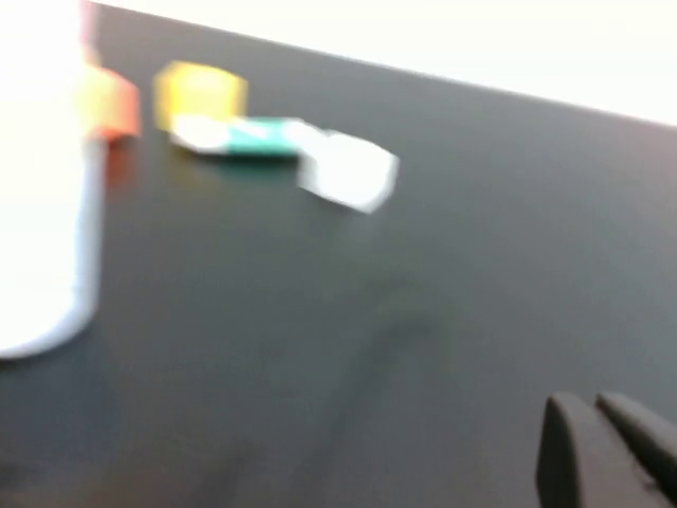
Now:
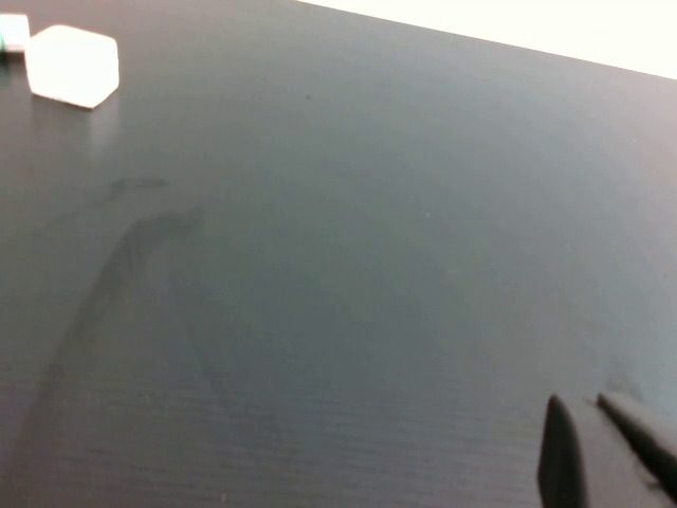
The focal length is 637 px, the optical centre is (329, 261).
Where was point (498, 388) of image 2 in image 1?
out of view
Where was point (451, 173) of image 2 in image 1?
[671, 267]
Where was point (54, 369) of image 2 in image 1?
[283, 443]
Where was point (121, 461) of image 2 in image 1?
out of view
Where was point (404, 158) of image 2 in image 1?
[618, 248]
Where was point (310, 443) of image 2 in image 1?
out of view
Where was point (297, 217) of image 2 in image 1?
[505, 307]
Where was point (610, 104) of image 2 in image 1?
out of view
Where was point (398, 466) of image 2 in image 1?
out of view
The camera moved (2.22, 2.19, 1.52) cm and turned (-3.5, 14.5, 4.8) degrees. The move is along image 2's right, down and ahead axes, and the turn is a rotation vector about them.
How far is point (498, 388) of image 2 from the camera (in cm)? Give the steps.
In image 1: out of view, so can't triangulate
Depth by eye: about 26.5 cm
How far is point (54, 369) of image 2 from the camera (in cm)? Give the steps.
In image 1: (283, 443)
Lens distortion: small
With the camera's turn undone = (283, 443) rotated by (3.5, -14.5, -4.8) degrees = (131, 419)
Disparity in x = 131 - 54 = 77 px
Pixels from centre = 131 - 329 = -198 px
Depth = (focal length * move right - pixels from centre * move ahead) / disparity = (637 * 2.22 - (-198) * 1.52) / 77 = (1414.14 - (-300.96)) / 77 = 1715.1 / 77 = 22.3 cm
